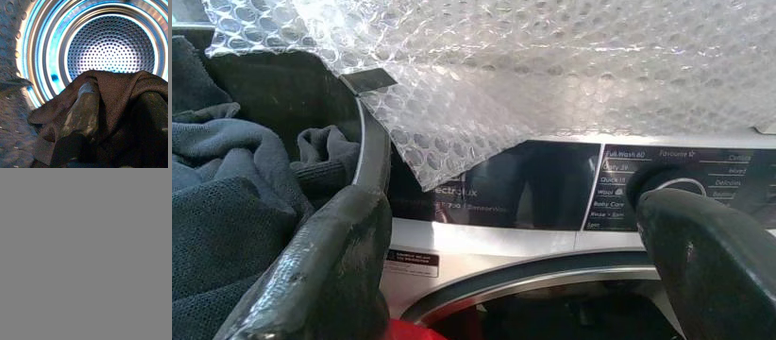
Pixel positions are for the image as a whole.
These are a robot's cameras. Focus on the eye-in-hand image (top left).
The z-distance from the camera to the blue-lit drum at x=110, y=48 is 47.5 cm.
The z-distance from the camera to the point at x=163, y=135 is 5.3 cm.
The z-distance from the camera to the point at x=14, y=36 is 40.1 cm.
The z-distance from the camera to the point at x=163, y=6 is 38.6 cm.
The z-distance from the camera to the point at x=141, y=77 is 7.9 cm.
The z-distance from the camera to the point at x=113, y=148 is 7.9 cm.
